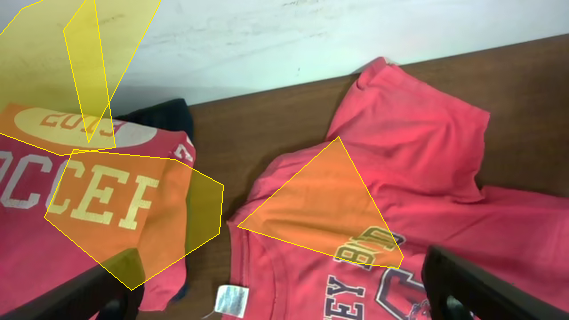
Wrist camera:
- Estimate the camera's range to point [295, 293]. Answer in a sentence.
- The camera is separated from point [295, 293] by 0.339m.
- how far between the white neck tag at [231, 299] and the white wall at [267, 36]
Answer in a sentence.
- The segment joining the white neck tag at [231, 299] and the white wall at [267, 36] has a length of 0.313m.
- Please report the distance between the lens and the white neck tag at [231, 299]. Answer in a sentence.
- In this image, the depth of the white neck tag at [231, 299] is roughly 0.342m.
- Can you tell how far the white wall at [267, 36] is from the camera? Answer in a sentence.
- The range from the camera to the white wall at [267, 36] is 0.335m.
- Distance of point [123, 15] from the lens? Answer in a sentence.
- Seen from the camera, point [123, 15] lies at a depth of 0.278m.
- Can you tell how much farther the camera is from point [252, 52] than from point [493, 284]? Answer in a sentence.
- Along the depth axis, point [252, 52] lies beyond point [493, 284] by 0.289m.
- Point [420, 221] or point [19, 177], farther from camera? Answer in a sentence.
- Of point [420, 221] and point [19, 177], the one with the larger depth is point [420, 221].
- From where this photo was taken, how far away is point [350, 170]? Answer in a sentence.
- In camera coordinates, point [350, 170] has a depth of 0.380m.
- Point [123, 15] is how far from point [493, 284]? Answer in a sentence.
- As the crow flies, point [493, 284] to point [123, 15] is 0.341m.
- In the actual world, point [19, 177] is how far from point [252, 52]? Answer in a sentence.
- The 3D distance between point [19, 177] and point [252, 52] comes to 0.272m.
